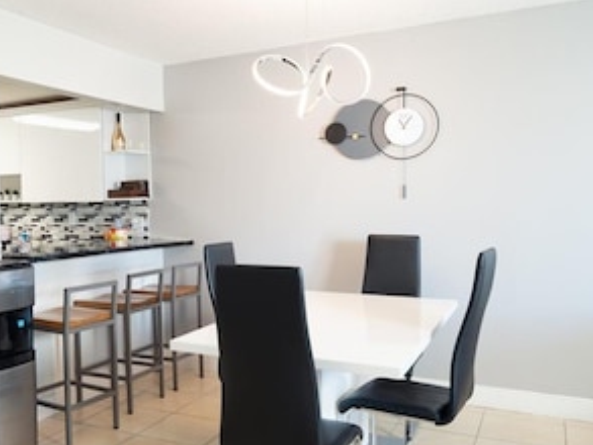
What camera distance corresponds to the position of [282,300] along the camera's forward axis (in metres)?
2.10

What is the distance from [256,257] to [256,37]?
159cm

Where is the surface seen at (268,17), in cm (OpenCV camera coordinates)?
(-19, -124, 393)

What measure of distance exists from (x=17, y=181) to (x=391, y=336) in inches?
144

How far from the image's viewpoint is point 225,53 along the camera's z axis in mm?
4797

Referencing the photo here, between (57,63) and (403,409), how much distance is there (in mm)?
2829

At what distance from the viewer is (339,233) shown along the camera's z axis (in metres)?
4.60

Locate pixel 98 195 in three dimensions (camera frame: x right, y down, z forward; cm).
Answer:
(-155, -21, 482)

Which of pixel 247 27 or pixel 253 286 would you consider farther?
pixel 247 27

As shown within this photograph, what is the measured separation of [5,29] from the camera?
11.1 ft

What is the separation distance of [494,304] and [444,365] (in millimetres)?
522

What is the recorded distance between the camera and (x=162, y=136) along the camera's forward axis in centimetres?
513

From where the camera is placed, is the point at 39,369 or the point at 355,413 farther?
the point at 39,369

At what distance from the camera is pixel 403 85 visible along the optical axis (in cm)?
440

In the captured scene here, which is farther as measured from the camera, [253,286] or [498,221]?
[498,221]

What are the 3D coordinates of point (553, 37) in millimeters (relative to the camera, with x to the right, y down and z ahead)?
(1448, -1074, 4102)

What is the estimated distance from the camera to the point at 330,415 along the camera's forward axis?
116 inches

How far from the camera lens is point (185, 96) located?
5032 millimetres

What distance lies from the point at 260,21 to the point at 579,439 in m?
2.96

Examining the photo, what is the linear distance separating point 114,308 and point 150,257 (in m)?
1.42

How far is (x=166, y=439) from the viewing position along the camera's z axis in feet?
11.3

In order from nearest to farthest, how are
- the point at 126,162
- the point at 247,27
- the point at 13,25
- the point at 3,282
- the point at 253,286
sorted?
1. the point at 253,286
2. the point at 3,282
3. the point at 13,25
4. the point at 247,27
5. the point at 126,162

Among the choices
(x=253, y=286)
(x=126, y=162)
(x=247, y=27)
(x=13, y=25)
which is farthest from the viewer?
(x=126, y=162)
